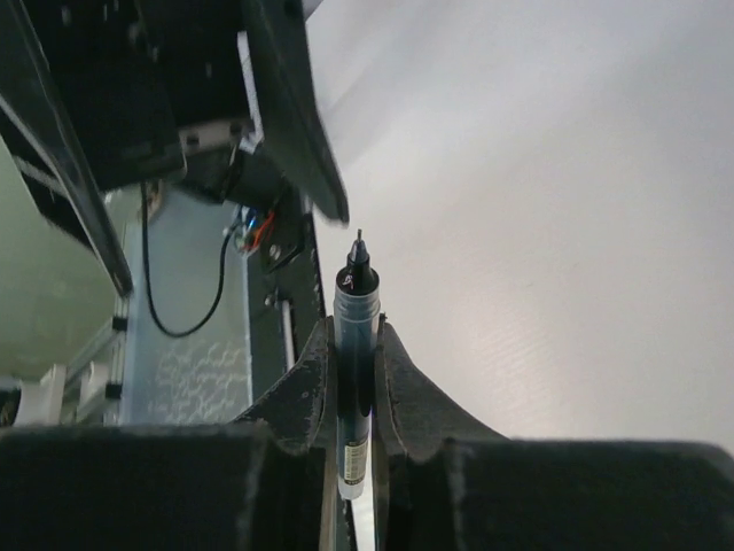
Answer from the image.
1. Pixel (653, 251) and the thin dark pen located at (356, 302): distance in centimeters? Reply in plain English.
The estimated distance from the thin dark pen located at (356, 302) to pixel (653, 251) is 23.7cm.
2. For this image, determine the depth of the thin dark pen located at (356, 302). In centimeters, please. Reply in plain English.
In camera coordinates, the thin dark pen located at (356, 302) has a depth of 10.3cm.
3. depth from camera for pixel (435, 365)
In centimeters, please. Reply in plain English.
Seen from the camera, pixel (435, 365) lies at a depth of 36.5cm.
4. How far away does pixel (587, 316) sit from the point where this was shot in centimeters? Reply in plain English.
Pixel (587, 316) is at a depth of 29.3cm.
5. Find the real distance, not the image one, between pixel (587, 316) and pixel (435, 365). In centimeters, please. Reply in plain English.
The Euclidean distance from pixel (587, 316) to pixel (435, 365) measures 11.6cm.
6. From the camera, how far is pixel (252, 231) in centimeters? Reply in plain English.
Looking through the camera, pixel (252, 231) is about 59.8cm away.
